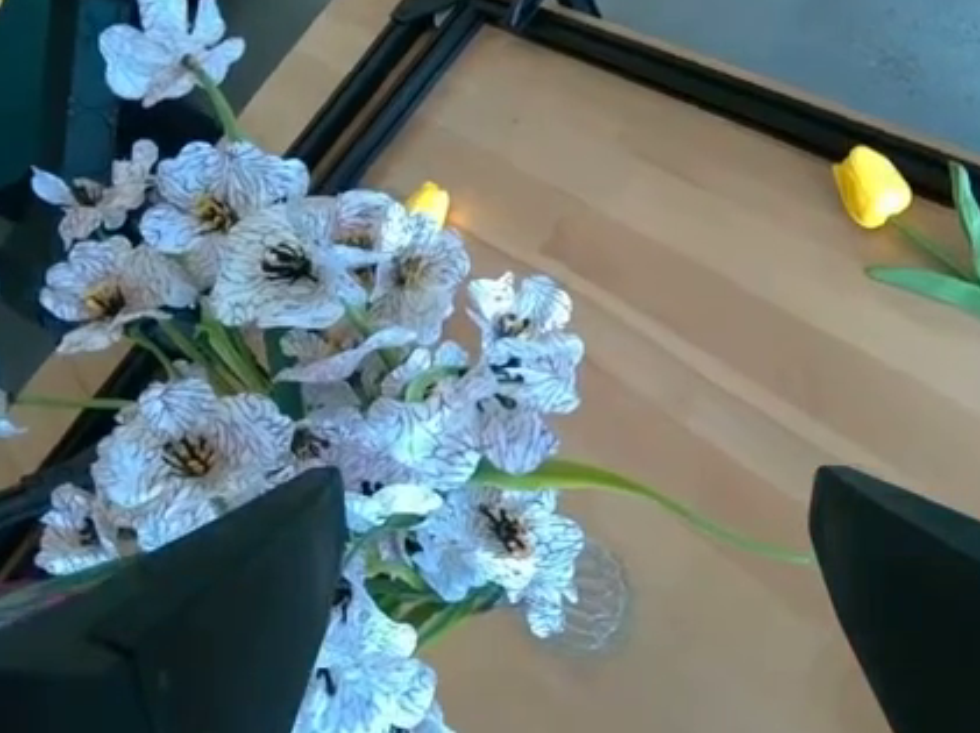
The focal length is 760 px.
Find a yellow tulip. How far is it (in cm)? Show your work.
Pixel: (871, 182)
Endpoints: (847, 159), (891, 217)
Size in pixels = sqrt((891 - 847)**2 + (217 - 159)**2) = 73 px
Physical size ~ 4.1 cm
Distance from the camera = focal length * physical size / size in pixels = 760 * 4.1 / 73 = 42.7 cm
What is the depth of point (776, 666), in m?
0.394
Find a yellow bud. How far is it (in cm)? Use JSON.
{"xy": [427, 194], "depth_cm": 58.1}
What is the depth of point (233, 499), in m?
0.144
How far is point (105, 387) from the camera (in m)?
0.670
